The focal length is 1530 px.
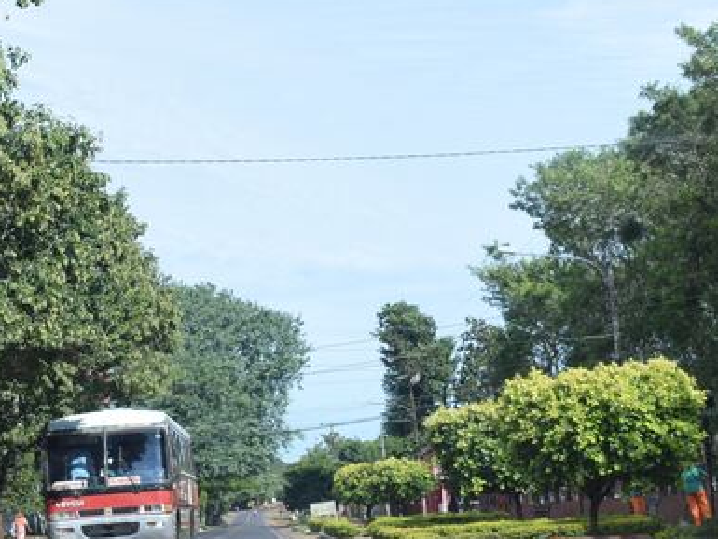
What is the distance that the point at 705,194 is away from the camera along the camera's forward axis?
4691 cm

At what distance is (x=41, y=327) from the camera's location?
3163cm

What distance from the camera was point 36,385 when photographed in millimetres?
34258

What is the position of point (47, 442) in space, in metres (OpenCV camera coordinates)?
(-7.32, 4.09, 35.67)

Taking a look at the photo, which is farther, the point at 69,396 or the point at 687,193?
the point at 687,193

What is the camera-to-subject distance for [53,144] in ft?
99.4

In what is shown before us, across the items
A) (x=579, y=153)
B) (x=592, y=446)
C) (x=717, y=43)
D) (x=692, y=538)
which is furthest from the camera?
(x=579, y=153)

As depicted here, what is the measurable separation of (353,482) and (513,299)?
40.7 feet

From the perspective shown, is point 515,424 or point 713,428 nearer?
point 515,424

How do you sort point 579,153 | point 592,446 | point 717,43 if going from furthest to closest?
point 579,153 → point 717,43 → point 592,446

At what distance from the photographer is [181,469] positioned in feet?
131

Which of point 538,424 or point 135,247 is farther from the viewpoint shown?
point 135,247

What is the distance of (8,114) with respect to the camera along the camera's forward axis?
88.3ft

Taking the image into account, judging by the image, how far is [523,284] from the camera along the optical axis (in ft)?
253

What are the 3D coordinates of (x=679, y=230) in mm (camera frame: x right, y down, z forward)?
(10285, -1284, 50215)

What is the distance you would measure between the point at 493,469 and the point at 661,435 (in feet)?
59.6

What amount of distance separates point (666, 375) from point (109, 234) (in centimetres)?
1426

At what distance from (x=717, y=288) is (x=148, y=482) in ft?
67.5

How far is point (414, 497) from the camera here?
235 ft

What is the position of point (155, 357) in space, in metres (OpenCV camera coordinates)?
(-6.42, 2.78, 48.09)

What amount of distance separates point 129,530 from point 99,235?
704 cm

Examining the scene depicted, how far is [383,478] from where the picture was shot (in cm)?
7141

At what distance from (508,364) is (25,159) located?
178 feet
